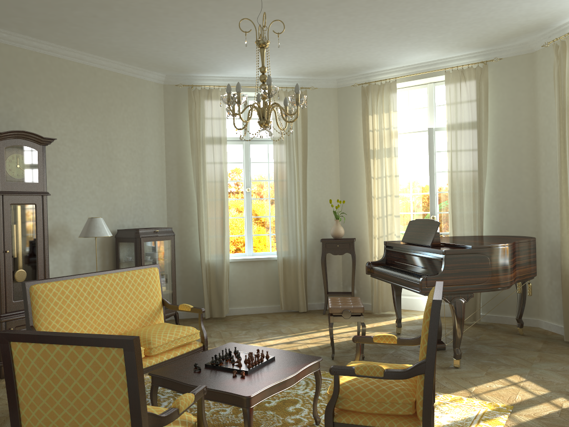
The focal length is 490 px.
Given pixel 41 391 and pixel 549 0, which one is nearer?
pixel 41 391

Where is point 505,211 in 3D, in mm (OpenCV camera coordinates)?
(2908, -26, 6471)

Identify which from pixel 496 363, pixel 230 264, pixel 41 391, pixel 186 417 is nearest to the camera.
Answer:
pixel 41 391

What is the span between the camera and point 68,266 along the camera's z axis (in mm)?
5994

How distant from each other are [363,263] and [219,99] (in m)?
3.30

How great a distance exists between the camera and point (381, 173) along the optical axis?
23.8 ft

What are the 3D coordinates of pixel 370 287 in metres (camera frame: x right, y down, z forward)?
(1.32, 1.13, 7.57)

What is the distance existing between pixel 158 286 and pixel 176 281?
106 inches

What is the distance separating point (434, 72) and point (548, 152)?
1907 mm

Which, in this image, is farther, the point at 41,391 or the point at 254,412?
the point at 254,412

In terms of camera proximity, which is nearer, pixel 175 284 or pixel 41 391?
pixel 41 391

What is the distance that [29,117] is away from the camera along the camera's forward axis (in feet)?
18.5

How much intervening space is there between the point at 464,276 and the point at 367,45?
10.2 feet

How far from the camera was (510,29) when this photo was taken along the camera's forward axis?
572cm

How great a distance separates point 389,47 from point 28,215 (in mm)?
4658

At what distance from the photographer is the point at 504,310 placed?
6.50 m

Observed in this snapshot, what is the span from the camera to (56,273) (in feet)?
19.3

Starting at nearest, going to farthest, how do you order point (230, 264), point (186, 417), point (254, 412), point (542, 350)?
point (186, 417) < point (254, 412) < point (542, 350) < point (230, 264)

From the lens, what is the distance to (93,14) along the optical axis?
497 cm

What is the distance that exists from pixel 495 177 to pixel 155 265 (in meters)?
4.53

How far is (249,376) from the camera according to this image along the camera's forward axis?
127 inches

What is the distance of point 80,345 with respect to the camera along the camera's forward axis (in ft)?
6.57

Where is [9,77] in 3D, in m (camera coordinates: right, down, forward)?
(-3.05, -1.50, 5.45)
